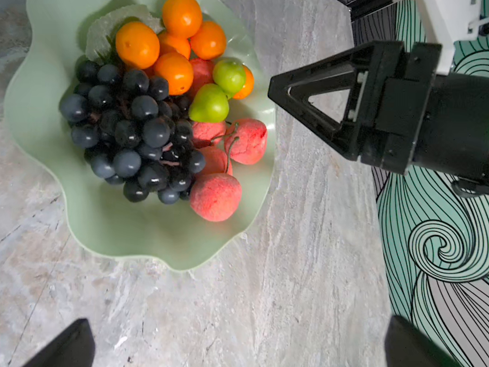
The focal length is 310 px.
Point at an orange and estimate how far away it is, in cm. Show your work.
Pixel: (181, 11)
Edges: (163, 6), (200, 25)
Apparent size = sqrt((200 - 163)^2 + (25 - 6)^2) = 42 px
Actual size: about 3.2 cm
Depth = focal length * actual size / apparent size = 310 * 3.2 / 42 = 23.6 cm
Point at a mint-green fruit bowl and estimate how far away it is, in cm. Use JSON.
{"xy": [117, 228], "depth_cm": 21.2}
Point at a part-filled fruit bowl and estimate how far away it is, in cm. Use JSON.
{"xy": [135, 93], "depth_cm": 22.6}
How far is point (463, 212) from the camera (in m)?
0.590
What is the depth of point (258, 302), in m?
0.361
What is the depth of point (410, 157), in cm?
16.0
